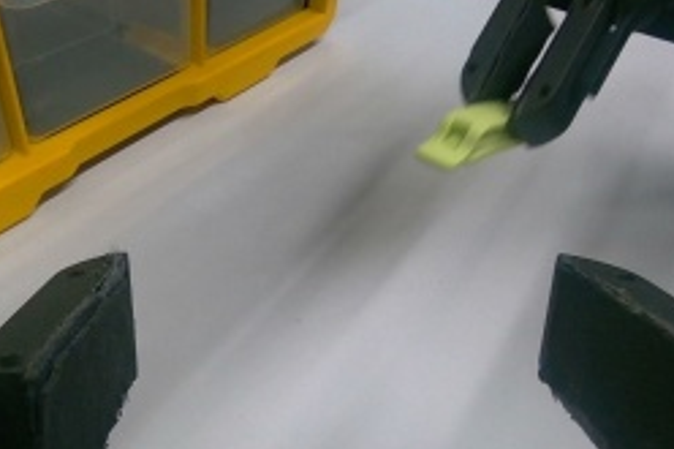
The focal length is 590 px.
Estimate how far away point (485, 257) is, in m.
0.294
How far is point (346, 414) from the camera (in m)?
0.223
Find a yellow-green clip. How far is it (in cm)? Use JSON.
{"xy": [468, 137], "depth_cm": 16.5}
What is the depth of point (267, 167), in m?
0.326
